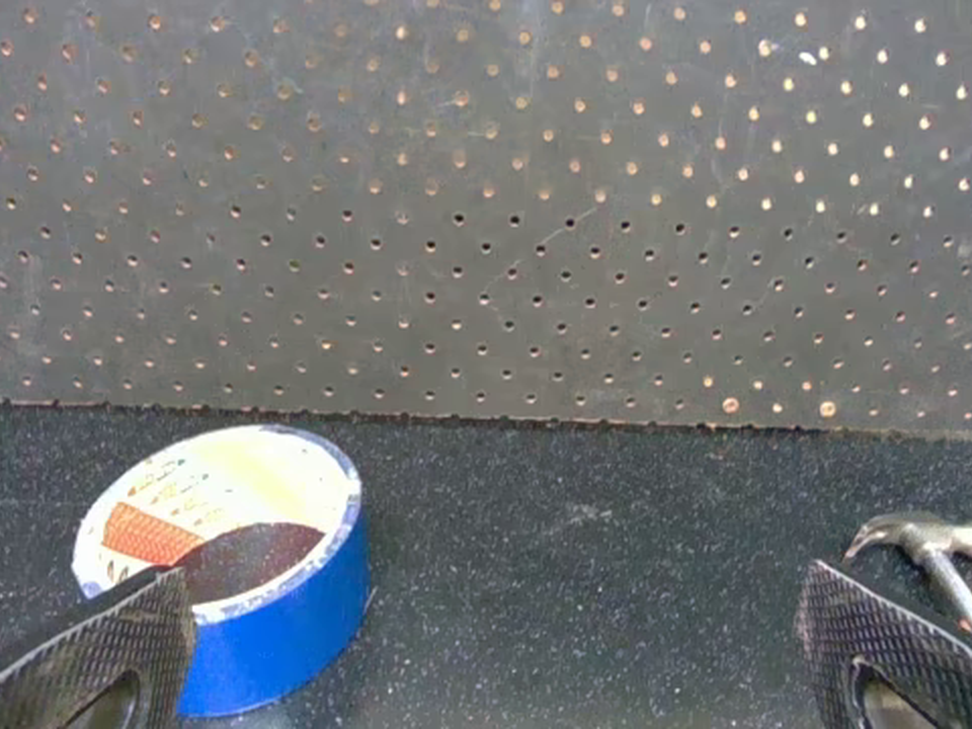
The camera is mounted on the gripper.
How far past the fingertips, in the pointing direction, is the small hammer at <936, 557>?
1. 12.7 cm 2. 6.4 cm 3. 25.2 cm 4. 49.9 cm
1
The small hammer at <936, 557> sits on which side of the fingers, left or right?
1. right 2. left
1
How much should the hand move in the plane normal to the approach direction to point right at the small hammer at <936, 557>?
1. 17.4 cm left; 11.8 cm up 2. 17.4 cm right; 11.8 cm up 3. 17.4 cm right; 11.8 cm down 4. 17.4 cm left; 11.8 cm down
3
